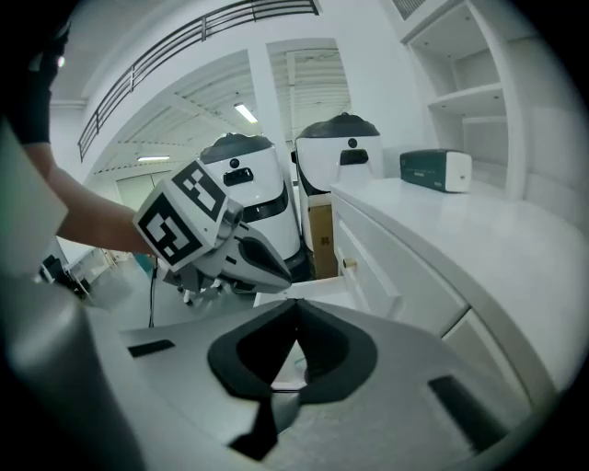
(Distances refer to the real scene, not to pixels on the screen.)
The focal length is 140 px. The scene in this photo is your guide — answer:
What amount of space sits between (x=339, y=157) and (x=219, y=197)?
72.1 centimetres

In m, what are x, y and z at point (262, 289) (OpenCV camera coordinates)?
(-0.039, 0.070, 0.155)

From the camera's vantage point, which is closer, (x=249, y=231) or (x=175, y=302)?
(x=249, y=231)

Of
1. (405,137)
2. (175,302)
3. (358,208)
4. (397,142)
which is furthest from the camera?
(175,302)

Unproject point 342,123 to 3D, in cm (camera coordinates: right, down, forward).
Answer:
(25.4, -57.4, 61.4)

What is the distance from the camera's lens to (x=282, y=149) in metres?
1.308

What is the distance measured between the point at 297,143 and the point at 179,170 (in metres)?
0.900

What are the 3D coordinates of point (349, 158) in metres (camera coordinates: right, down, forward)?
(0.293, -0.392, 0.678)

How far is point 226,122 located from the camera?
10.129 feet

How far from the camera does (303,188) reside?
0.888 m

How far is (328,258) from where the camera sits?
0.636 meters

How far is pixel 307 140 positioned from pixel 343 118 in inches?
9.27

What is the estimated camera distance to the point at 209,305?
0.946m

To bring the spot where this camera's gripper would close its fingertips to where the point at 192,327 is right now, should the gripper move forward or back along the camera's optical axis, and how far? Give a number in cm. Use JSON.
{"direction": "back", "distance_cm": 5.5}

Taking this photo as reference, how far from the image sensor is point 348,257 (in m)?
0.322

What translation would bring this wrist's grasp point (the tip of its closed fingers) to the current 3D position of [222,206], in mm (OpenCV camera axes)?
(-69, -78, 26)

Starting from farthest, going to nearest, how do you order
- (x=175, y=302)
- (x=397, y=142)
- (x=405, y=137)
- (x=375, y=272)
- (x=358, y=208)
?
1. (x=175, y=302)
2. (x=397, y=142)
3. (x=405, y=137)
4. (x=358, y=208)
5. (x=375, y=272)

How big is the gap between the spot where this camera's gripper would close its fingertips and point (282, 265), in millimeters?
100

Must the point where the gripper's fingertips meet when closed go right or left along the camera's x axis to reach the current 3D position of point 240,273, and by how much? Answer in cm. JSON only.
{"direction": "left", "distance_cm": 5.2}

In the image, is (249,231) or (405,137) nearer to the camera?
(249,231)

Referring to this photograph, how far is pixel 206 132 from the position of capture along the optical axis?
328.3 cm

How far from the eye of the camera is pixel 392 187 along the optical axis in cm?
25.9

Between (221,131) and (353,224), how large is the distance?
509.5 cm

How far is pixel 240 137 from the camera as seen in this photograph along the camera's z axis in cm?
66.6

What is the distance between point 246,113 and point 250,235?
11.822ft

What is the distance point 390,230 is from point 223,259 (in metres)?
0.182
